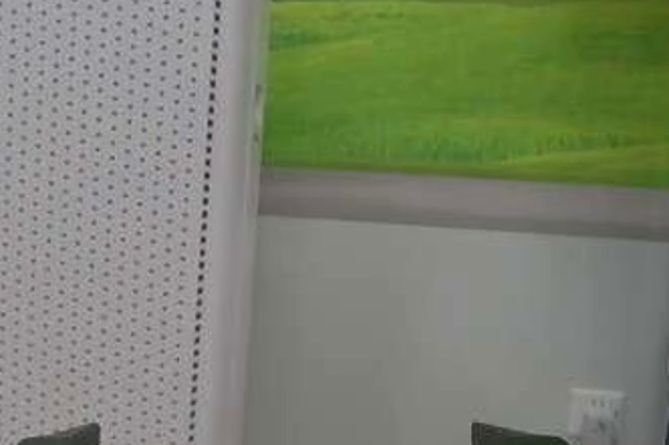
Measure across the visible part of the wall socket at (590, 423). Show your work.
Actual size ≈ 8.4 cm
Endpoints: (570, 421), (622, 427)
Size in the image = √((622 − 570)² + (427 − 421)²) = 52 px
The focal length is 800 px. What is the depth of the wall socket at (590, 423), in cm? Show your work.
Depth = focal length × actual size / size in the image = 800 × 8.4 / 52 = 129.2 cm
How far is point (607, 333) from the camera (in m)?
1.32
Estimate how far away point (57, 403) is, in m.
0.90
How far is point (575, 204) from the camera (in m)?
1.31
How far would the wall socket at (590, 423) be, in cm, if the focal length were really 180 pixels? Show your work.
Depth = focal length × actual size / size in the image = 180 × 8.4 / 52 = 29.1 cm
